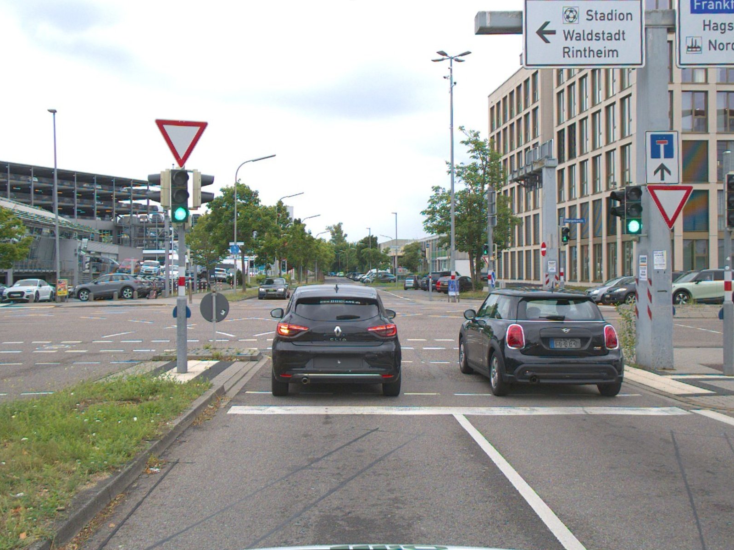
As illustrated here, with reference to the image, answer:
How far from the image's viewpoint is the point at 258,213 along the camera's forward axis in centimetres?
5249

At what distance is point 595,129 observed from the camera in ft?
208

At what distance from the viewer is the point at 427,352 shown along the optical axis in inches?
619

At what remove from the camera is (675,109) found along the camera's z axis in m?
55.4

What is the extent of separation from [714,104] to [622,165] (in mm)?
7553

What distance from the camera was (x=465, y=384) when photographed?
11046 millimetres

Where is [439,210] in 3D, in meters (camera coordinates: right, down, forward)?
(5.52, -4.68, 56.46)

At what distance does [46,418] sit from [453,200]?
49334mm

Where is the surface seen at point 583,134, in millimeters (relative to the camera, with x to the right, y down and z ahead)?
(19179, -11895, 66015)

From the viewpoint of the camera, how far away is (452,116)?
44778 mm

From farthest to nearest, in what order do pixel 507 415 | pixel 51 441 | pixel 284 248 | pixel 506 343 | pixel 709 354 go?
1. pixel 284 248
2. pixel 709 354
3. pixel 506 343
4. pixel 507 415
5. pixel 51 441

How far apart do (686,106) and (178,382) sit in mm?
55026

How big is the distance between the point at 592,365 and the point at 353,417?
3.26 metres

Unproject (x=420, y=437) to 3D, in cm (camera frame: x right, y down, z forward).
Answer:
(52, 150, 718)

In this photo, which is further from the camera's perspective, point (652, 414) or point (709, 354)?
point (709, 354)

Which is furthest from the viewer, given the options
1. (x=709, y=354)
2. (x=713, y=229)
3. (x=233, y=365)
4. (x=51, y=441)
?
(x=713, y=229)

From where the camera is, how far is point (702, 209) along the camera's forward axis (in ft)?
183

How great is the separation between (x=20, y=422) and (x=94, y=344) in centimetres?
1116

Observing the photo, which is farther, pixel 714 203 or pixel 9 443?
pixel 714 203

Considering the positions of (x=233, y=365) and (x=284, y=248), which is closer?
(x=233, y=365)

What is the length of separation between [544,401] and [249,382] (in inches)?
168

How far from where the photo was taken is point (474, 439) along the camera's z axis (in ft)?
23.7

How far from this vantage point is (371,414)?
27.5 ft
